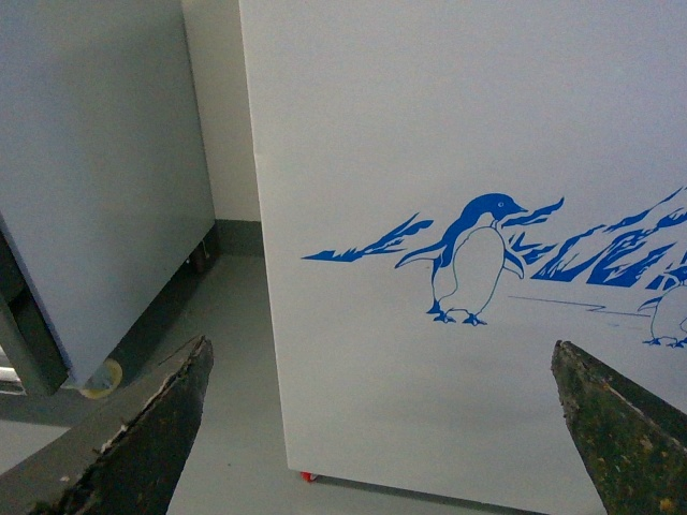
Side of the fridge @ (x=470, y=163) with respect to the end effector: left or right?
right

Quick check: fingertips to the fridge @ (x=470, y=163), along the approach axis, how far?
approx. 9.3 inches

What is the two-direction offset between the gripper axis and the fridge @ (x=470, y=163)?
right by 3.4 inches; down by 1.0 inches

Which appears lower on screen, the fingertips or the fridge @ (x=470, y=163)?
the fingertips

